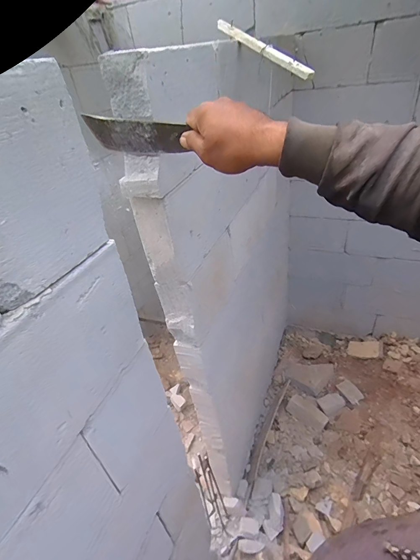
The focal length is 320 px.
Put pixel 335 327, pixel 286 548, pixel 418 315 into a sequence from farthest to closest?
pixel 335 327
pixel 418 315
pixel 286 548

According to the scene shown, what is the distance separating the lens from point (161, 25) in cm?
147.0

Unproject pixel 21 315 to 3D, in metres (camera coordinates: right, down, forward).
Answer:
(-0.188, 0.036, 0.315)

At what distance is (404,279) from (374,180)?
173.8 centimetres

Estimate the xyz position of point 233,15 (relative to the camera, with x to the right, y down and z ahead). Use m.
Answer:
(0.098, -1.116, 1.330)

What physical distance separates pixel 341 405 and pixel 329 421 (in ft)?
0.36

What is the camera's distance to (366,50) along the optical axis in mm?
1227

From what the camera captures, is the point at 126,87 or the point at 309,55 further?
the point at 309,55

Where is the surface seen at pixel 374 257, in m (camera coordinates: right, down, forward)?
(0.928, -0.126, 1.774)

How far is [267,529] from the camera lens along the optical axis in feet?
4.24

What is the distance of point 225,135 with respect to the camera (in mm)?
355

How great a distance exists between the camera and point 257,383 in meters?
1.81

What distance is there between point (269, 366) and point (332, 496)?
0.74m

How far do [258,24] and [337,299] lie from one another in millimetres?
1530

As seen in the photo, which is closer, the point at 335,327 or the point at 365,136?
the point at 365,136

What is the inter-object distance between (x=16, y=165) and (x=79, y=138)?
0.09 metres

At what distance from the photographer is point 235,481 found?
142.8 cm

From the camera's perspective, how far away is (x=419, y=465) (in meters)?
1.37

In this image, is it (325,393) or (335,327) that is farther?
(335,327)

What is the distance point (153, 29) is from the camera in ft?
4.89

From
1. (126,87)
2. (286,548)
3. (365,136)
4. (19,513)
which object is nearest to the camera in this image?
(365,136)

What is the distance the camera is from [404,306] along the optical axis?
1886mm

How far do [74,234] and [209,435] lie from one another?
91.1 cm
